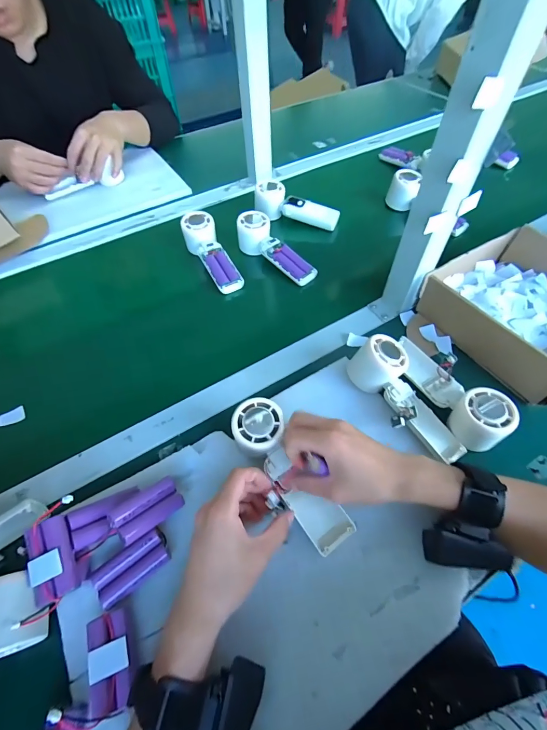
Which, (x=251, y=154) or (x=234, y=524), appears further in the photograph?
(x=251, y=154)

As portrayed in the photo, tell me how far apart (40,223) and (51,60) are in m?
0.563

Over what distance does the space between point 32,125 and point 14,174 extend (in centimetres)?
34.8

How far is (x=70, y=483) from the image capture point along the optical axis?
14.93 inches

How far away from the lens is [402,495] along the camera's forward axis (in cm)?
29.9

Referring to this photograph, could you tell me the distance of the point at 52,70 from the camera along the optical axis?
86.1 cm

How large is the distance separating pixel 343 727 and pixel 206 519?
0.191 meters

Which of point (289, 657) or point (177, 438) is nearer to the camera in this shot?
point (289, 657)

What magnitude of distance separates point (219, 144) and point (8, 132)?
51.7 centimetres

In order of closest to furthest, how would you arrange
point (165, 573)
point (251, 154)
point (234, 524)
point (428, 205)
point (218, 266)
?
point (234, 524) < point (165, 573) < point (428, 205) < point (218, 266) < point (251, 154)

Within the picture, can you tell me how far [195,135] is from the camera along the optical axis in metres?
0.906

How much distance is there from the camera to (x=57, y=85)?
877 millimetres

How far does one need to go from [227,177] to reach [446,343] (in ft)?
2.684

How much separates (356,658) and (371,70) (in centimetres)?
233.4

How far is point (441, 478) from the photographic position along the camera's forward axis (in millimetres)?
301

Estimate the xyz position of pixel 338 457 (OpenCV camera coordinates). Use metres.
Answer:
(0.059, 0.084, 0.303)

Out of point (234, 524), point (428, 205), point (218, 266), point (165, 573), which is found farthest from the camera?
point (218, 266)

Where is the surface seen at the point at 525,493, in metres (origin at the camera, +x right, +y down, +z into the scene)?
(0.243, 0.124, 0.320)

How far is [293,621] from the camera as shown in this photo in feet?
0.979

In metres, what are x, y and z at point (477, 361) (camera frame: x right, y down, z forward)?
(0.277, -0.005, 0.452)

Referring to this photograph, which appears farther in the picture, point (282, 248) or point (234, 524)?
point (282, 248)

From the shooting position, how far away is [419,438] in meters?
0.377

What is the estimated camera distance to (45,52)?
0.830 metres
